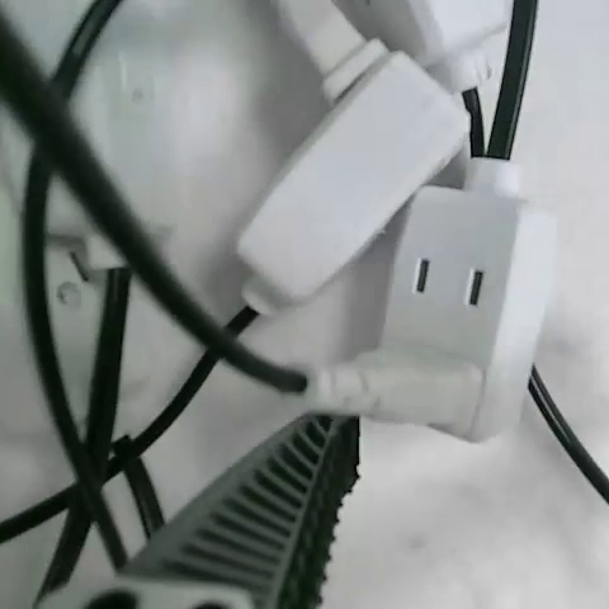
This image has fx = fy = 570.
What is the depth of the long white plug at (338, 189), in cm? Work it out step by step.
Actual size ≈ 2.2 cm
Opposite edges: (297, 151), (381, 228)
Size in the image = √((381 − 297)² + (228 − 151)²) = 114 px
Depth = focal length × actual size ÷ size in the image = 570 × 2.2 ÷ 114 = 11.0 cm
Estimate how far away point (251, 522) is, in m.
0.089
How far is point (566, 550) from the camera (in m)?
0.152
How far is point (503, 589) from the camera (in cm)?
15.3
